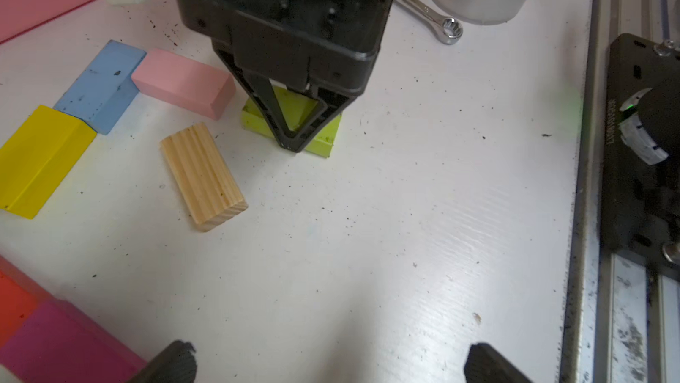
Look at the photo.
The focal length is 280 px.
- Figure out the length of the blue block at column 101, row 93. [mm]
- 58mm.
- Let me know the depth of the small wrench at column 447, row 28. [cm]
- 23.9cm.
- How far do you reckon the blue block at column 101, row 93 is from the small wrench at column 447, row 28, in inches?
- 10.3in.
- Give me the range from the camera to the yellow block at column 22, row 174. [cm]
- 15.8cm.
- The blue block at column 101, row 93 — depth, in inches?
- 7.1in.
